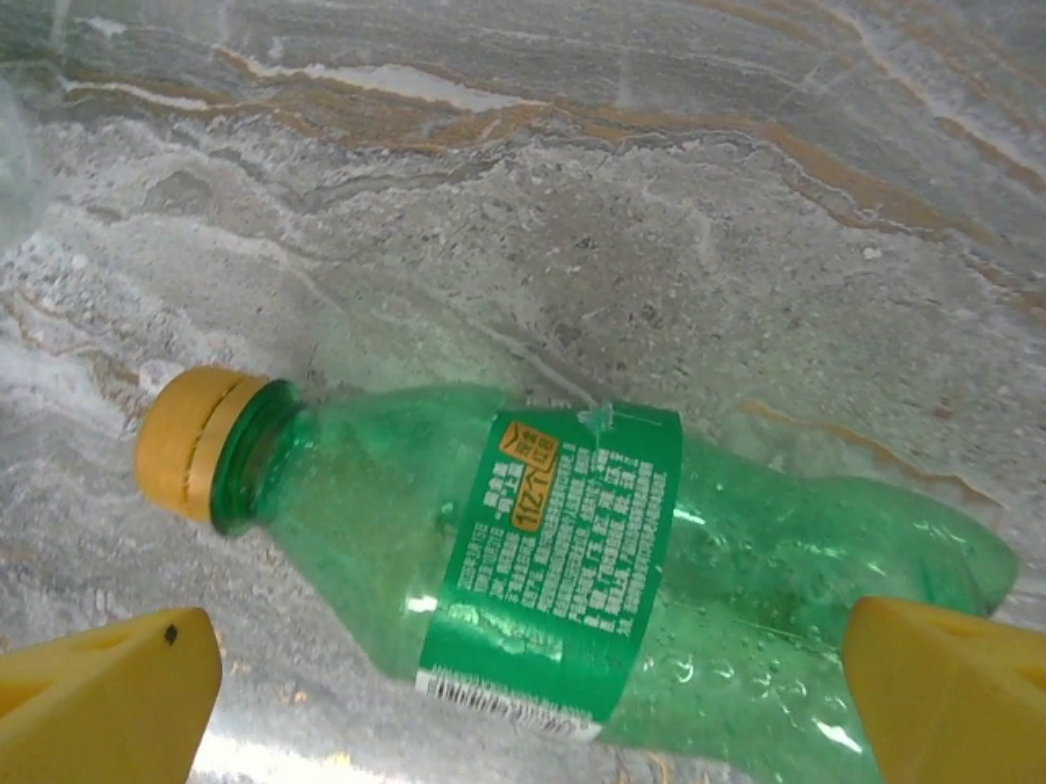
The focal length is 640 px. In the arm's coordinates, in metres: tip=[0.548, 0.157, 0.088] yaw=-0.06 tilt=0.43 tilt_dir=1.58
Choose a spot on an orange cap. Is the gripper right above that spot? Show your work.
Orange cap: at (187, 425)
Where the gripper would land: (532, 632)
Gap right in the picture ~ -0.062 m
Gap up in the picture ~ 0.030 m
Picture right, in the arm's axes = (cos(yaw), sin(yaw)) = (cos(-0.06), sin(-0.06)) = (0.998, -0.060)
Picture up, in the arm's axes = (-sin(yaw), cos(yaw)) = (0.060, 0.998)
Move = gap right * picture right + gap up * picture up = -0.062 * (0.998, -0.060) + 0.030 * (0.060, 0.998) = (-0.060, 0.034) m
Target = tip + move = (0.548, 0.157) + (-0.060, 0.034) = (0.488, 0.191) m
Length of the move = sqrt((-0.060)**2 + 0.034**2) = 0.069 m
Lined up (within 0.02 m)? 0.069 >= 0.02, so no
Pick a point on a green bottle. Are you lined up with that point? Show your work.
Green bottle: at (585, 575)
Where the gripper would land: (532, 632)
Gap right in the picture ~ 0.008 m
Gap up in the picture ~ 0.008 m
Picture right, in the arm's axes = (cos(yaw), sin(yaw)) = (cos(-0.06), sin(-0.06)) = (0.998, -0.060)
Picture up, in the arm's axes = (-sin(yaw), cos(yaw)) = (0.060, 0.998)
Move = gap right * picture right + gap up * picture up = 0.008 * (0.998, -0.060) + 0.008 * (0.060, 0.998) = (0.008, 0.008) m
Target = tip + move = (0.548, 0.157) + (0.008, 0.008) = (0.556, 0.165) m
Length of the move = sqrt(0.008**2 + 0.008**2) = 0.011 m
Lined up (within 0.02 m)? 0.011 < 0.02, so yes
